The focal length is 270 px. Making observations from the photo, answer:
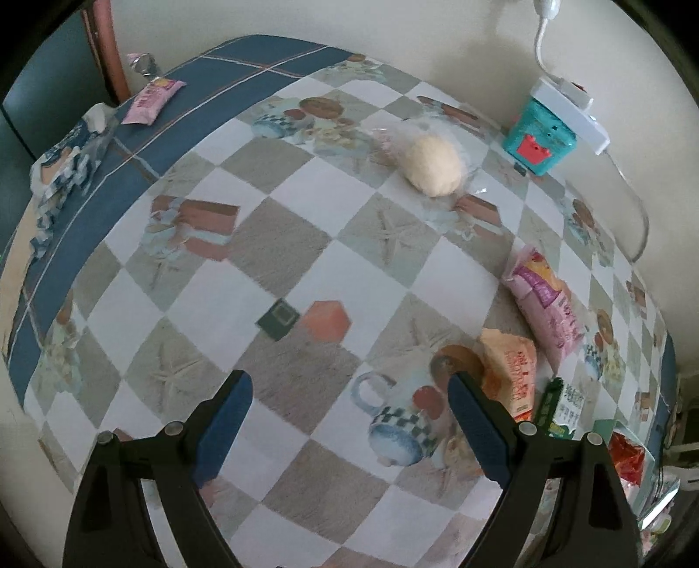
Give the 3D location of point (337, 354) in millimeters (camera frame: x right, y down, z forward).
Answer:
(-7, 35, 173)

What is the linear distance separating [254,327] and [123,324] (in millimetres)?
114

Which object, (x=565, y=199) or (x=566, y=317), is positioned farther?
(x=565, y=199)

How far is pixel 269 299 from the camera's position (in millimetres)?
177

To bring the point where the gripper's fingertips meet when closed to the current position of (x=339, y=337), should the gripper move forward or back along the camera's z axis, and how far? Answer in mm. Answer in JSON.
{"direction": "forward", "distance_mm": 46}

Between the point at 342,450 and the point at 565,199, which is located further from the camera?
the point at 565,199

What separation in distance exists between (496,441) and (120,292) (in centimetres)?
25.4

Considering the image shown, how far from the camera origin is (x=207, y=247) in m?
0.182

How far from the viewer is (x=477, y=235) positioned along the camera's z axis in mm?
219

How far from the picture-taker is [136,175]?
0.625 feet

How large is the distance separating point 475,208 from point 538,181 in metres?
0.155

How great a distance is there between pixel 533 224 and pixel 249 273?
29.0cm

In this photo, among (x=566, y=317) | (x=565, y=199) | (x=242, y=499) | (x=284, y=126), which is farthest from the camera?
(x=565, y=199)

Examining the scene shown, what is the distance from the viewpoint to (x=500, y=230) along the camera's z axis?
227mm

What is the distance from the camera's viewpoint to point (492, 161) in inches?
10.24

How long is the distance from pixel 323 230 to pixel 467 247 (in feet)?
0.404

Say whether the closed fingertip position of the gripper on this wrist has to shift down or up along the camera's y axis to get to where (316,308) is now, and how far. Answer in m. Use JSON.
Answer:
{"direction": "up", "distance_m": 0.030}

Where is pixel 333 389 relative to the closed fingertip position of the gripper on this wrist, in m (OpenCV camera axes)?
(-0.009, 0.023, 0.036)

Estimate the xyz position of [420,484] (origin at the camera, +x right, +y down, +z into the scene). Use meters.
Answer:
(0.051, 0.131, 0.153)

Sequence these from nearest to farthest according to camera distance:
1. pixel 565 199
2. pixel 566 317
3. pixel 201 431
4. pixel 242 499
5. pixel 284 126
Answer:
pixel 201 431 → pixel 242 499 → pixel 566 317 → pixel 284 126 → pixel 565 199

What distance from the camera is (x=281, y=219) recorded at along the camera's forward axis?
0.643 ft

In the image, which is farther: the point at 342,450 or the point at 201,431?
the point at 342,450

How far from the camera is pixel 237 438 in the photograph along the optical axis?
148 mm

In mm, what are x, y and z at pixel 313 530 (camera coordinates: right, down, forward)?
(-24, 159, 133)

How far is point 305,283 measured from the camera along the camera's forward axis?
0.604 feet

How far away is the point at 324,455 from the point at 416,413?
0.224 feet

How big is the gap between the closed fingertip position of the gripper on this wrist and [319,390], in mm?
46
